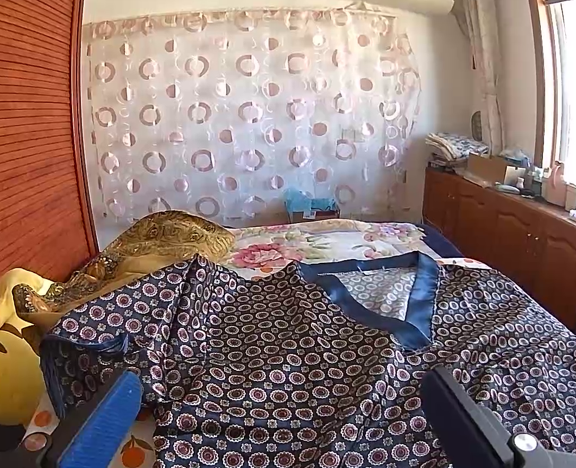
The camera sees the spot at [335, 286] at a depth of 0.45 m.
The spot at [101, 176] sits 1.98 m from the camera.
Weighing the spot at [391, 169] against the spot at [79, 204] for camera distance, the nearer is the spot at [79, 204].
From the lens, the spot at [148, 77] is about 1.84 m away.
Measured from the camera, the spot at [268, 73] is 1.95 m away.
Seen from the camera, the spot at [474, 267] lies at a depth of 0.55 m.
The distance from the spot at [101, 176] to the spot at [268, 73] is 1.28 m.
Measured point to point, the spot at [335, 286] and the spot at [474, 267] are 0.30 m apart.
